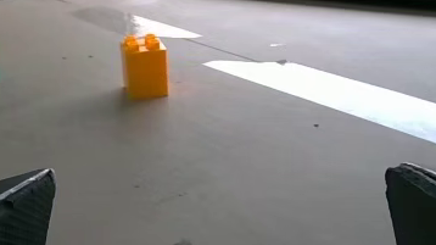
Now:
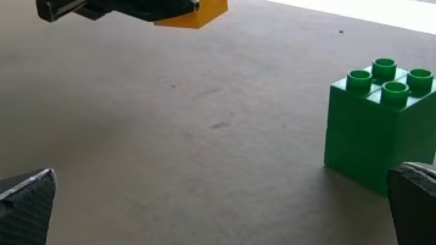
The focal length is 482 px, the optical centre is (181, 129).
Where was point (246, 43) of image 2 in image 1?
[218, 133]
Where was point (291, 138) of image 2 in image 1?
out of view
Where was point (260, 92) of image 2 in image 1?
[227, 199]
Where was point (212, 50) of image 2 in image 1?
[182, 140]
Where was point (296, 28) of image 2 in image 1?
[270, 117]
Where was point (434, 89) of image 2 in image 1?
hidden
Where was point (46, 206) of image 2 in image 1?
on the gripper
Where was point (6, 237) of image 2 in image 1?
on the gripper
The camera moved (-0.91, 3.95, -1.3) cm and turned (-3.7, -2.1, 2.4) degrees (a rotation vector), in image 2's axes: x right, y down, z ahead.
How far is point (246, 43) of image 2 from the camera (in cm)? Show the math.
Match in image 1: (218, 133)
Lens distortion: small
With the camera's turn undone = (218, 133) rotated by (3.7, 2.1, -2.4) degrees = (235, 100)
Disparity in y = 100 - 43 = 57 px
Pixels from centre = 100 - 129 = -29 px
Depth = (focal length × move down - pixels from centre × move ahead) / disparity = (482 × 3.95 - (-29) × (-1.3)) / 57 = (1903.9 - 37.7) / 57 = 1866.2 / 57 = 32.7 cm
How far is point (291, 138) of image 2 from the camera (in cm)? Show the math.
Match in image 1: out of view, so can't triangulate
Depth by eye ≈ 22.4 cm
